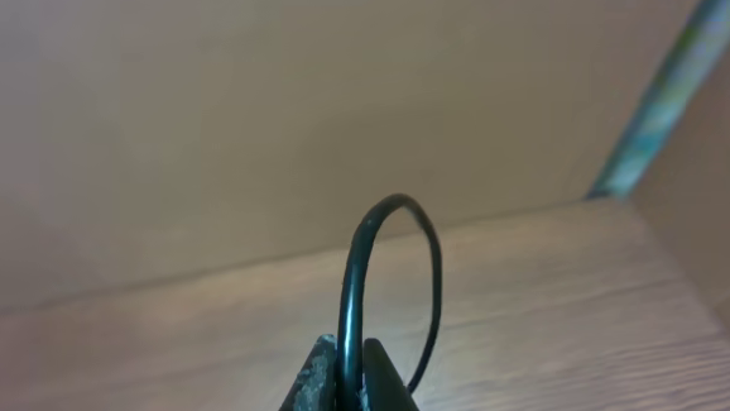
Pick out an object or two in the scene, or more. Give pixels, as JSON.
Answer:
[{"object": "held cable", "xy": [392, 201]}]

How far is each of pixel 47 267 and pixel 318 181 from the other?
44.5 cm

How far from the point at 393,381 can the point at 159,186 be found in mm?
543

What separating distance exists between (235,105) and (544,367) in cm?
51.8

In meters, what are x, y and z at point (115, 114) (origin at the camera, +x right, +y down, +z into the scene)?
(-0.276, -0.101, 0.446)

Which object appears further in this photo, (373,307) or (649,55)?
(373,307)

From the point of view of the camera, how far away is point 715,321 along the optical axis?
567mm

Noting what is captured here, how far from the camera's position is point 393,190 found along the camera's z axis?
24.30 inches

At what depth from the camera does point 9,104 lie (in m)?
0.416

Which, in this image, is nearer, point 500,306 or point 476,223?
point 500,306

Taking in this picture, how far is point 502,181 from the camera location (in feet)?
2.120

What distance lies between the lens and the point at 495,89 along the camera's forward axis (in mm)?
507

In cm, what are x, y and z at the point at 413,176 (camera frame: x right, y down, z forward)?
(7.1, -4.3, 60.3)

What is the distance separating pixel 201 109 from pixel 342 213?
263 mm

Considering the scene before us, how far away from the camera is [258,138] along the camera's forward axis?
50.4cm

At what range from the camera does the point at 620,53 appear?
0.498 m

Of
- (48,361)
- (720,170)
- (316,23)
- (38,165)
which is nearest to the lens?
(316,23)

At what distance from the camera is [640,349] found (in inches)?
21.77
